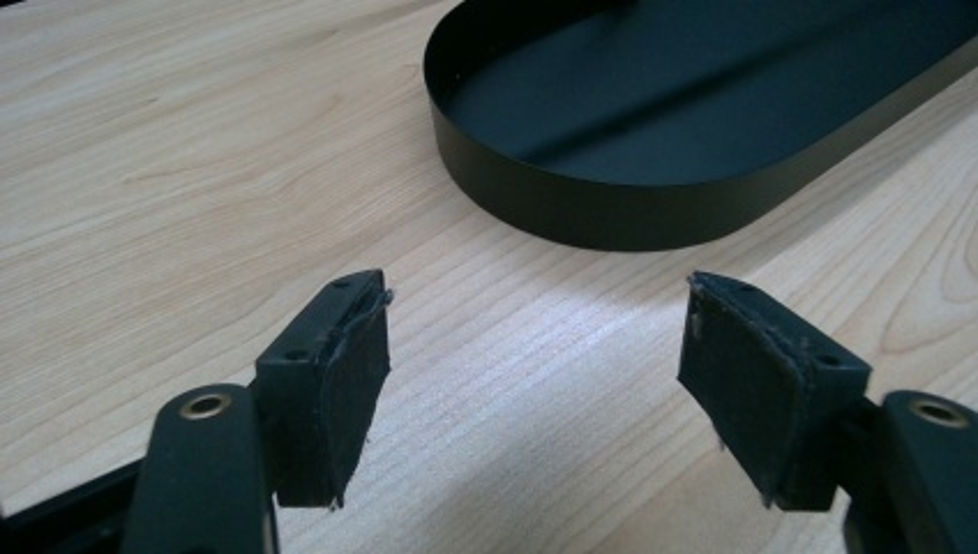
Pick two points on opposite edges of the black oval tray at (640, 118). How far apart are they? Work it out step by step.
Actual span ≈ 16.9 cm
Opposite edges: (434, 125), (886, 125)
Span in pixels = 886 - 434 = 452 px
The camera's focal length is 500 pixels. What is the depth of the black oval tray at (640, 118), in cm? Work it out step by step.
Distance = focal length · actual span / span in pixels = 500 · 16.9 / 452 = 18.7 cm
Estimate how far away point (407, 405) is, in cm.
14.3
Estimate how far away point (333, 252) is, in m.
0.18
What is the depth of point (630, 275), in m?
0.16
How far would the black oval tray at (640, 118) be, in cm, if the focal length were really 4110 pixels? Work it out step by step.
Distance = focal length · actual span / span in pixels = 4110 · 16.9 / 452 = 153.7 cm
